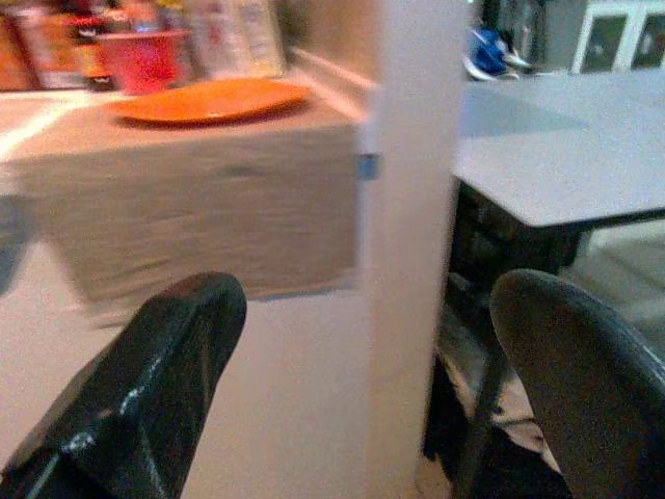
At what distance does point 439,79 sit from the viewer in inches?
16.80

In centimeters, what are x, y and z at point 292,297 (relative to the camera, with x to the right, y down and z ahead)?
(-5.6, 6.2, 54.4)

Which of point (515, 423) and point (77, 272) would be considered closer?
point (77, 272)

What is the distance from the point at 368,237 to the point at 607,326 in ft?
1.453

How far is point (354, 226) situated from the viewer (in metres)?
0.499

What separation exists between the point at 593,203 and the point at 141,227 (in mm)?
484

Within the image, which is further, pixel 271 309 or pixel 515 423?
pixel 515 423

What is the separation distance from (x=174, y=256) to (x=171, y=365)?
43.1 cm

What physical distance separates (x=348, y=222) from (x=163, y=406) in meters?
0.436

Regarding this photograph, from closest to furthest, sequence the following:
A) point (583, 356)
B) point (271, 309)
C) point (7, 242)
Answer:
point (583, 356)
point (7, 242)
point (271, 309)

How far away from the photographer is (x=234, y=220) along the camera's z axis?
45.8 centimetres

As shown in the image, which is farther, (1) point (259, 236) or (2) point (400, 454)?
(2) point (400, 454)

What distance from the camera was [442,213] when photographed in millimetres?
517

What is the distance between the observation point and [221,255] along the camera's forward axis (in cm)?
48.0

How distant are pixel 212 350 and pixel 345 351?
0.553m

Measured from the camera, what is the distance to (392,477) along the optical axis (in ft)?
2.767

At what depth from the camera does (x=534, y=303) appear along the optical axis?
89 mm

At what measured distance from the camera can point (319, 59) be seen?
2.067 ft

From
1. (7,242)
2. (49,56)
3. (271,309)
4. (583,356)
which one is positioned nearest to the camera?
(583,356)

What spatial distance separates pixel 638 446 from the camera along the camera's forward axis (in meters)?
0.061

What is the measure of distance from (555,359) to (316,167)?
38.4 cm

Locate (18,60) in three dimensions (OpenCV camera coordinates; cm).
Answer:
(-52.9, -31.5, 69.7)

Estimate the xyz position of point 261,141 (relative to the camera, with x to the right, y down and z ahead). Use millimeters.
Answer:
(-75, -108, 421)
